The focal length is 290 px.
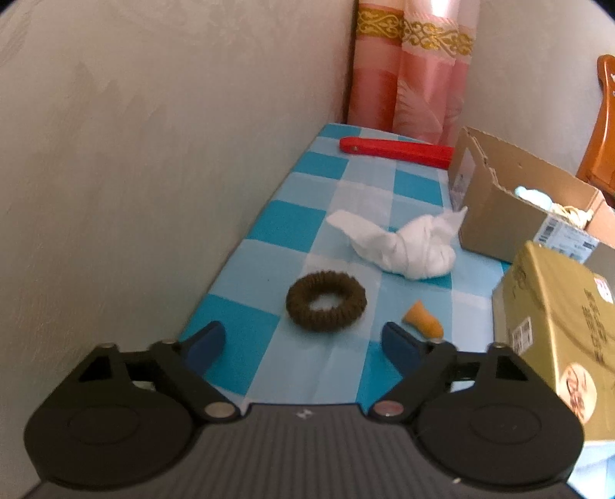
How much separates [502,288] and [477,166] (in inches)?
4.27

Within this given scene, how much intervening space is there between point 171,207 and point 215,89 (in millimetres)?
69

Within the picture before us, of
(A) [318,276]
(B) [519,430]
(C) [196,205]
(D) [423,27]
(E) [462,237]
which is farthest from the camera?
(D) [423,27]

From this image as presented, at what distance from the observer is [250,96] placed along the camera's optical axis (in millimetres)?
170

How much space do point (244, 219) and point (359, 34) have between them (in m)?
0.441

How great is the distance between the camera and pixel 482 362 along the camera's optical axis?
0.074 m

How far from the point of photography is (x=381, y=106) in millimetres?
480

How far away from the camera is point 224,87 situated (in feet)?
0.451

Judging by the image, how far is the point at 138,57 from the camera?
0.074m

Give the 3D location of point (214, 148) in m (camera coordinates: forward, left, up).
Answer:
(0.151, 0.051, 0.063)

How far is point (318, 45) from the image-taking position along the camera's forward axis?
10.45 inches

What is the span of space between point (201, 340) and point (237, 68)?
0.153 meters

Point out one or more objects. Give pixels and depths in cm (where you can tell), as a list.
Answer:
- brown hair tie [326, 306]
- checkered tabletop [268, 222]: 23.3 cm

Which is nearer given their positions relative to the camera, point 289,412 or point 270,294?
point 289,412

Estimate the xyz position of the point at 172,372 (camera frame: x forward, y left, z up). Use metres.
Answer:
(0.072, 0.038, -0.034)

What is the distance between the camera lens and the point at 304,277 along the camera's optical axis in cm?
17.6

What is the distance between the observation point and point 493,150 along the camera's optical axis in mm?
256
